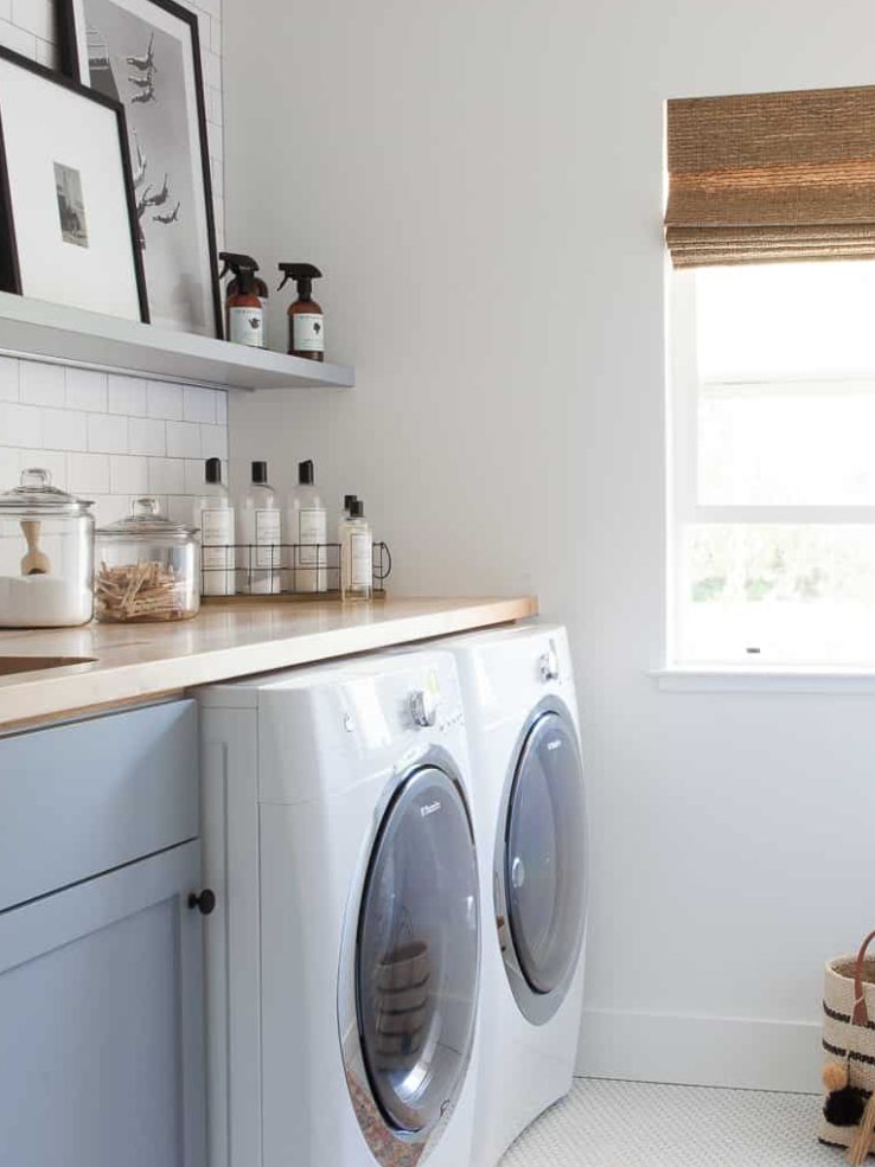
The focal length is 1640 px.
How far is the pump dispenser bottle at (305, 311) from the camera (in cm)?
340.8
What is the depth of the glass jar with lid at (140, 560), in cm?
267.0
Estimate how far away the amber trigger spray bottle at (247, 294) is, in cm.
331.8
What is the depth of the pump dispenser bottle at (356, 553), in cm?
326.6
